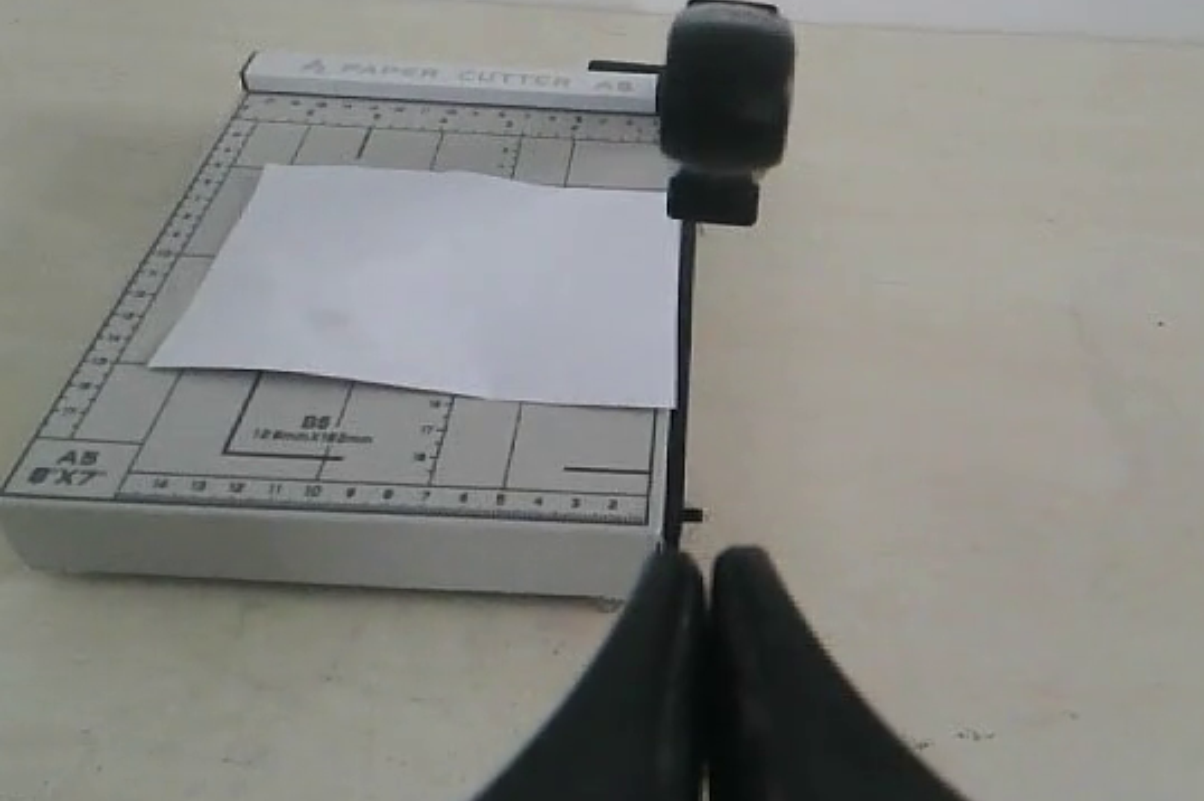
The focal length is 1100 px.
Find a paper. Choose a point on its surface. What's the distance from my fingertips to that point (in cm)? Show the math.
Where the fingertips would meet: at (707, 627), depth ≈ 12.0 cm
Paper: at (435, 280), depth ≈ 36.1 cm
Forward = object depth - fingertip depth = 36.1 - 12.0 = 24.1 cm
Right of the fingertips ≈ -9.0 cm
Down from the fingertips ≈ -5.0 cm
Distance = sqrt(forward^2 + right^2 + down^2) = sqrt(24.1^2 + (-9.0)^2 + (-5.0)^2) = 26.2 cm
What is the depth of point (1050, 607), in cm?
32.6
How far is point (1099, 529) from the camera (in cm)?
34.7
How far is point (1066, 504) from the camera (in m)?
0.353
